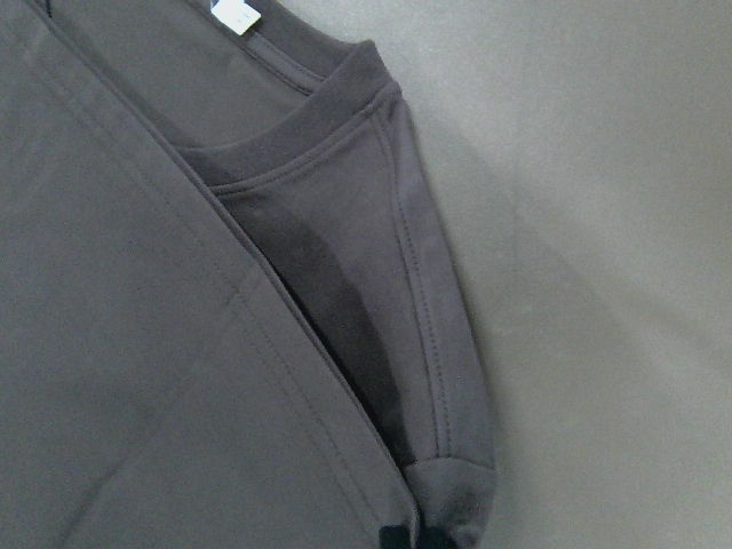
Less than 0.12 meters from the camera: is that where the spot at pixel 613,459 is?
No
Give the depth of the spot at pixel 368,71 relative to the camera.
~0.207 meters
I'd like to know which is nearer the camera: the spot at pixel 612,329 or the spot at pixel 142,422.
The spot at pixel 612,329
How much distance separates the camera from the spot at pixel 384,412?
~0.197 meters
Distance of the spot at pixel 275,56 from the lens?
~0.222 meters
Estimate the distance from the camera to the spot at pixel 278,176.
~0.220 meters
